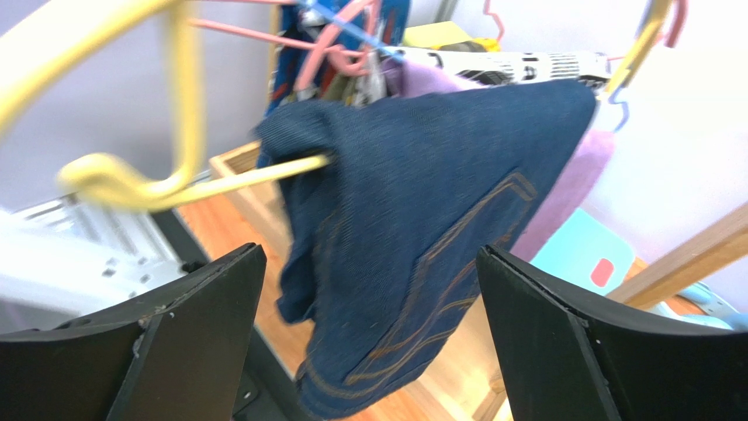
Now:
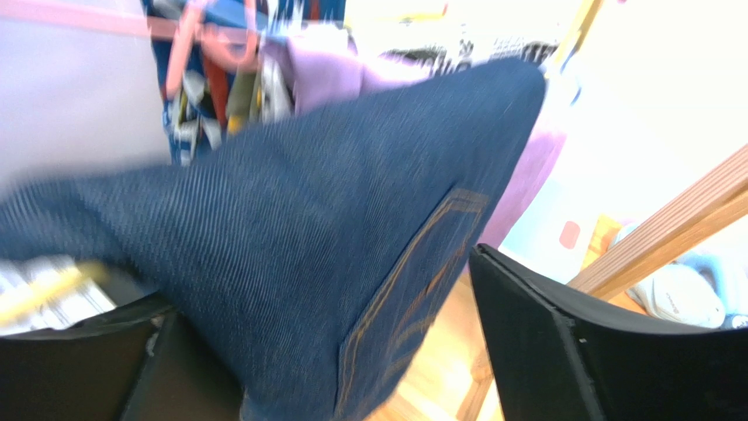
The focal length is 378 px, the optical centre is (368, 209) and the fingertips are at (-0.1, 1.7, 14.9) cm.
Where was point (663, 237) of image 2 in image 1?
[689, 259]
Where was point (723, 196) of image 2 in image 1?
[745, 227]
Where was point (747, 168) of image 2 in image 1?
out of view
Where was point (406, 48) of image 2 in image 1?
[477, 70]
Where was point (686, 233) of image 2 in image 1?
[711, 257]
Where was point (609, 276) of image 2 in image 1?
[636, 292]
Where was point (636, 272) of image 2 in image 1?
[661, 290]
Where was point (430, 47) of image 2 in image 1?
[500, 70]
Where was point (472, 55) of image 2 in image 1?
[534, 79]
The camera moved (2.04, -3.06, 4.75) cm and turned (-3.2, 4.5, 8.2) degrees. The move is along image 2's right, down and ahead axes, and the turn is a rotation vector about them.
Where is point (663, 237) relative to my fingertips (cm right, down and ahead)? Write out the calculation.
In image 1: (689, 259)
Lens distortion: small
Corrected for the turn = (689, 259) rotated by (3.2, -4.5, -8.2) degrees = (642, 194)
Disparity in y = 194 - 237 = -43 px
Pixels from centre = 194 - 209 = -15 px
Depth = (focal length * move down - pixels from centre * move ahead) / disparity = (378 * (-3.06) - (-15) * 4.75) / (-43) = (-1156.68 - (-71.25)) / (-43) = -1085.43 / (-43) = 25.2 cm
Right of the camera ~ 19.9 cm
Down from the camera ~ 1.9 cm
Offset = (right, down, depth) - fingertips = (19.9, 1.9, 25.2) - (-0.1, 1.7, 14.9) = (20.0, 0.2, 10.3) cm
Would the fingertips close on that exact spot? no
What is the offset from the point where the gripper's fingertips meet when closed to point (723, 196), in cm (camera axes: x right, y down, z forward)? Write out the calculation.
In image 1: (745, 227)
Lens distortion: small
Corrected for the turn = (745, 227) rotated by (3.2, -4.5, -8.2) degrees = (688, 157)
Disparity in y = 157 - 196 = -39 px
Pixels from centre = 157 - 209 = -52 px
Depth = (focal length * move down - pixels from centre * move ahead) / disparity = (378 * (-3.06) - (-52) * 4.75) / (-39) = (-1156.68 - (-247)) / (-39) = -909.68 / (-39) = 23.3 cm
Right of the camera ~ 22.1 cm
Down from the camera ~ -0.8 cm
Offset = (right, down, depth) - fingertips = (22.1, -0.8, 23.3) - (-0.1, 1.7, 14.9) = (22.2, -2.5, 8.4) cm
Would the fingertips close on that exact spot? no
